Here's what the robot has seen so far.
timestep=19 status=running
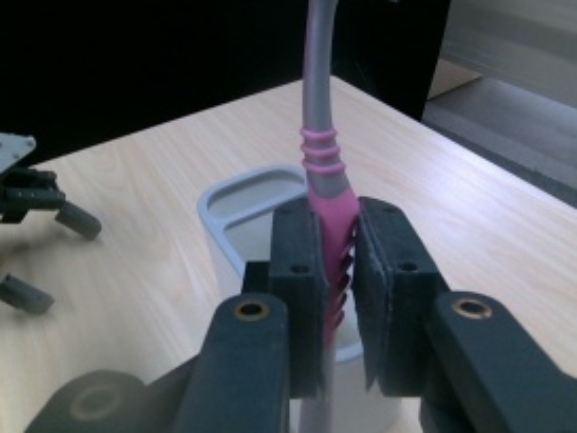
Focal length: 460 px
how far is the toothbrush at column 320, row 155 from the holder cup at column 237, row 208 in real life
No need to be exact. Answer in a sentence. The estimated distance from the toothbrush at column 320, row 155 to the holder cup at column 237, row 208 is 8 inches.
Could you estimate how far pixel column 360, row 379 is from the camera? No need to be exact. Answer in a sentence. From where the picture was taken, pixel column 360, row 379 is about 8 inches away.
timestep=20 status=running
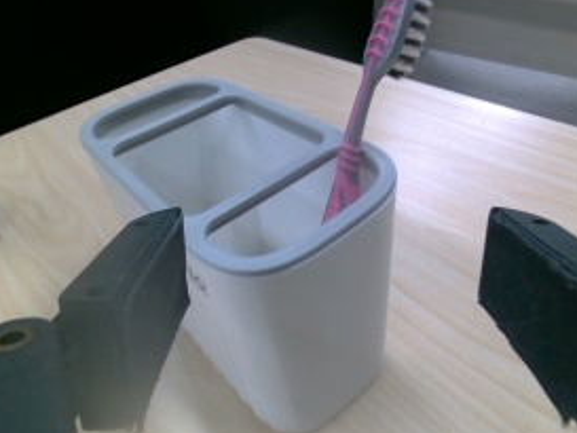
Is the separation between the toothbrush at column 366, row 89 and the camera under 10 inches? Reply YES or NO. YES
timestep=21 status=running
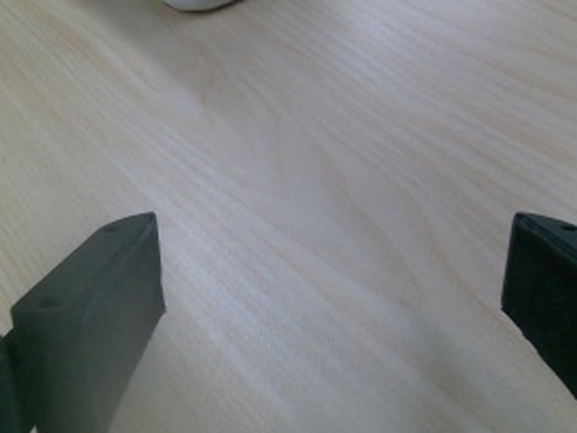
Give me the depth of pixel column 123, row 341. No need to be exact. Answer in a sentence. The z-distance from the camera to pixel column 123, row 341 is 3 inches.
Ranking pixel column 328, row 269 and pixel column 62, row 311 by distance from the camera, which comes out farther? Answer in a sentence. Between pixel column 328, row 269 and pixel column 62, row 311, the one lying at greater depth is pixel column 328, row 269.
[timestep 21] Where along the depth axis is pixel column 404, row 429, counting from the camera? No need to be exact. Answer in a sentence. The depth of pixel column 404, row 429 is 5 inches.
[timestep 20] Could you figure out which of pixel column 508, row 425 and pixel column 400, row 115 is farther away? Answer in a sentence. When pixel column 508, row 425 and pixel column 400, row 115 are compared by camera distance, the farther is pixel column 400, row 115.
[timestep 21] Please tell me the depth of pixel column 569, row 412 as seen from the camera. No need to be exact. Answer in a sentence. The camera sees pixel column 569, row 412 at a depth of 5 inches.
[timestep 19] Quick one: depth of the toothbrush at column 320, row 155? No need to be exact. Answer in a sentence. The camera sees the toothbrush at column 320, row 155 at a depth of 4 inches.
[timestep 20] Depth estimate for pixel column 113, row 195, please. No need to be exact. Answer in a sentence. Pixel column 113, row 195 appears at a camera distance of 8 inches.
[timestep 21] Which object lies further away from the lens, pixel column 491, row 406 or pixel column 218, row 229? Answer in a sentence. From the camera's viewpoint, the farther of pixel column 491, row 406 and pixel column 218, row 229 is pixel column 218, row 229.
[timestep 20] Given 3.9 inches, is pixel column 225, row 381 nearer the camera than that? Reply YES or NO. NO
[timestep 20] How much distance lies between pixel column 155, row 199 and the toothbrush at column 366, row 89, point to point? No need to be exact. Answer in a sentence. The estimated distance from the toothbrush at column 366, row 89 to pixel column 155, row 199 is 3 inches.
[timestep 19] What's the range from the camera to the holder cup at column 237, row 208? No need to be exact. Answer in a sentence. From where the picture was taken, the holder cup at column 237, row 208 is about 12 inches away.
